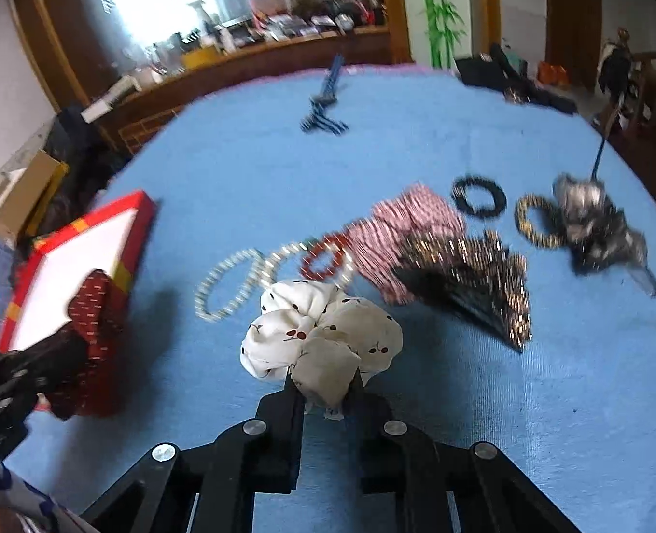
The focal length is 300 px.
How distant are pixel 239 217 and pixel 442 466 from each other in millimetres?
271

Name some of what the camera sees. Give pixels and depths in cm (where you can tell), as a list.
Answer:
- dark beaded hair clip (475, 274): 14.2 cm
- blue tablecloth (253, 173): 33.2 cm
- white cherry-print scrunchie (320, 334): 12.0 cm
- striped blue ribbon (325, 105): 42.5 cm
- red checked scrunchie (402, 231)
- red bead bracelet (323, 259)

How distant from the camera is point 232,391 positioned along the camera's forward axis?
0.570ft

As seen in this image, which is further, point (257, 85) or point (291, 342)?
point (257, 85)

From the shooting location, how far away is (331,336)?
118 mm

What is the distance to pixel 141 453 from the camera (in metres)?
0.15

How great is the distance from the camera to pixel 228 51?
0.67 meters

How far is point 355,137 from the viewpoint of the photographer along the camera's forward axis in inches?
13.63

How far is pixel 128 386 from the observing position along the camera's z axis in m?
0.18

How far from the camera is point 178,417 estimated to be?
0.544ft

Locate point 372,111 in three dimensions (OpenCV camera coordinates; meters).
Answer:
(0.066, -0.230, 0.394)

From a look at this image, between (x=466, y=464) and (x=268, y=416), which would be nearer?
(x=466, y=464)

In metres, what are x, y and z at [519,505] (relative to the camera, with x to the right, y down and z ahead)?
(0.045, 0.053, 0.040)

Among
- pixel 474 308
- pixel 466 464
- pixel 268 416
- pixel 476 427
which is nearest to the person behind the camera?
pixel 466 464

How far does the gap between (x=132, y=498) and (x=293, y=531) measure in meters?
0.12

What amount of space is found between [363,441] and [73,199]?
122.6 centimetres

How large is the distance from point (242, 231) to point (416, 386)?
20.0cm

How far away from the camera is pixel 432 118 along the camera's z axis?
363mm
